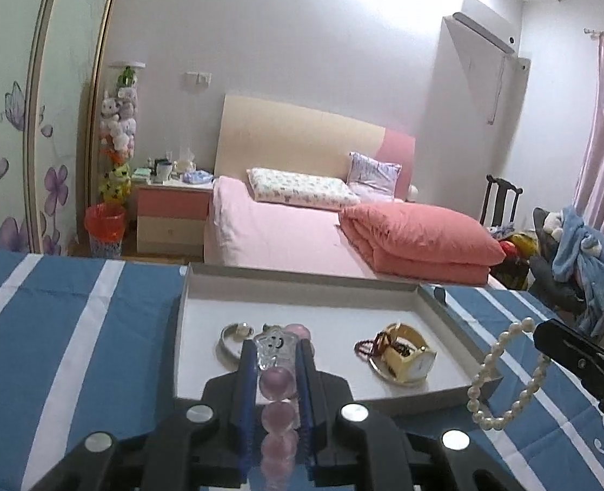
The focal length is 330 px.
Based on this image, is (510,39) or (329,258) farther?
(510,39)

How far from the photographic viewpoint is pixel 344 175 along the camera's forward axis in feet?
7.797

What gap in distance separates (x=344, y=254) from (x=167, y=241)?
1.125 m

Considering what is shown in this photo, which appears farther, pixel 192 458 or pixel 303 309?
pixel 303 309

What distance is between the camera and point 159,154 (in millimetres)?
2024

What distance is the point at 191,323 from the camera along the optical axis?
326mm

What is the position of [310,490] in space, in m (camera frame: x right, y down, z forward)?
(0.009, 0.169, 0.185)

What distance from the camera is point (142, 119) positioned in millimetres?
1901

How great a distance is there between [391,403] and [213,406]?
215mm

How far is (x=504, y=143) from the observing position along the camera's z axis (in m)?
2.764

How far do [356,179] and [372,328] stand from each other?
2020 mm

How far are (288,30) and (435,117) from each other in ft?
4.519

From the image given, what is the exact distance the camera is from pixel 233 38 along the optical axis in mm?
1872

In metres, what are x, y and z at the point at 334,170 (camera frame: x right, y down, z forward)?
(0.240, -0.540, 2.343)

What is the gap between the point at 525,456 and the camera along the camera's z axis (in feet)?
0.744

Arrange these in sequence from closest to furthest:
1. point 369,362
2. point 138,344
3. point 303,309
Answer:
point 138,344 → point 369,362 → point 303,309

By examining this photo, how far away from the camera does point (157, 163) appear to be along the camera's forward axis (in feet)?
6.200

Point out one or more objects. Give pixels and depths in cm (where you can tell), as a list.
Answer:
- gold watch (408, 357): 30.0 cm
- pink bead bracelet (278, 417)
- dark red bead string (367, 346)
- tray (192, 295)
- pearl bracelet (503, 376)
- silver bangle (232, 341)
